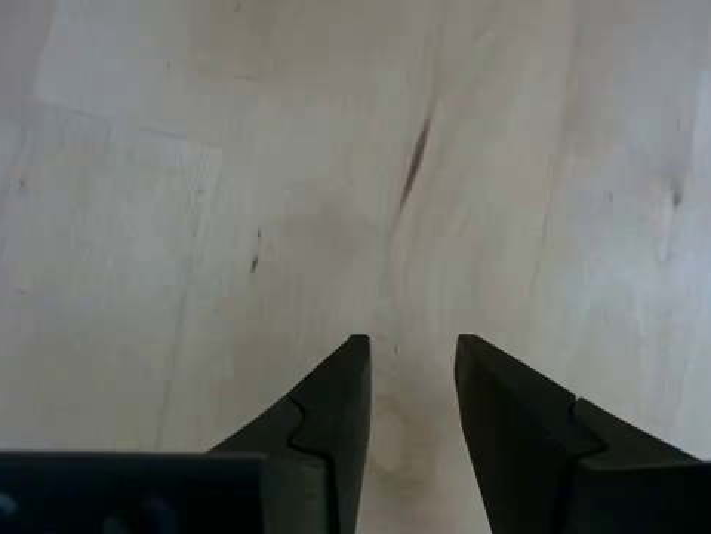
Give the depth of point (227, 377) relative to the camera.
a) 12.0 centimeters b) 7.8 centimeters c) 18.6 centimeters d) 5.1 centimeters
=> a) 12.0 centimeters
Which is at a greater distance from the camera, point (562, 324) or point (3, 43)?
a) point (3, 43) b) point (562, 324)
=> b) point (562, 324)
From this vantage point, how far off is point (496, 249)?
a) 13.9 centimeters b) 6.5 centimeters
=> a) 13.9 centimeters
